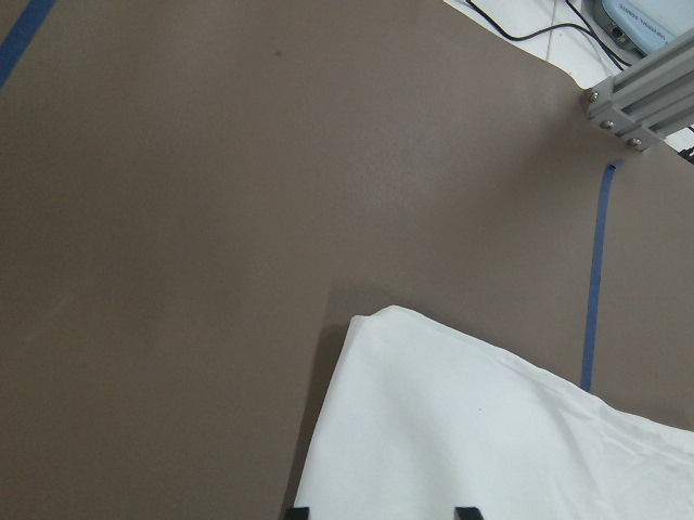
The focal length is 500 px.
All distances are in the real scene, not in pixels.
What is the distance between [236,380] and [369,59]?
8.92 inches

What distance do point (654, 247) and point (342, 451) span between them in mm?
320

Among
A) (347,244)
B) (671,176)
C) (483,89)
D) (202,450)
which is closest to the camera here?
(202,450)

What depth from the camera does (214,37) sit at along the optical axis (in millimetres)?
296

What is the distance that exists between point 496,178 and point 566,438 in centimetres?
18.4

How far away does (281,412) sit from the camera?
0.261 meters

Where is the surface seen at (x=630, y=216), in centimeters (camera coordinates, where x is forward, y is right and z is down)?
(41.6, 23.4, -3.9)

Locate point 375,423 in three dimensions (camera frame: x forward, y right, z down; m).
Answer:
(0.281, 0.016, 0.089)

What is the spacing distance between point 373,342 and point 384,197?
3.63 inches

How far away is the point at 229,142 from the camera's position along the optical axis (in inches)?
11.20

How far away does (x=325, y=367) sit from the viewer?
27.7 cm

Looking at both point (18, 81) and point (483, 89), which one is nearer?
point (18, 81)

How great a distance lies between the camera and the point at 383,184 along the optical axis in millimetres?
321

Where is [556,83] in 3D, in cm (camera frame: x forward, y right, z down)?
(41.5, 17.2, -14.8)

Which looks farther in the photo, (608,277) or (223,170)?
(608,277)

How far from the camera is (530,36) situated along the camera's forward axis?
57.4 centimetres

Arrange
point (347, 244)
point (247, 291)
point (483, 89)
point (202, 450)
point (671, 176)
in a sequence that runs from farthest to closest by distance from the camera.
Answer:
point (671, 176)
point (483, 89)
point (347, 244)
point (247, 291)
point (202, 450)

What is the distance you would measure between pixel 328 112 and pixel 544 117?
0.621ft

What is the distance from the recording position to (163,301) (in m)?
0.249

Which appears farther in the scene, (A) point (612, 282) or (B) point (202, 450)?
(A) point (612, 282)

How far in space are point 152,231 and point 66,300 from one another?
0.051 m

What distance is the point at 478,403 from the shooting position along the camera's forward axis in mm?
313

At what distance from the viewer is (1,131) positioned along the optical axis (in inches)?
9.34
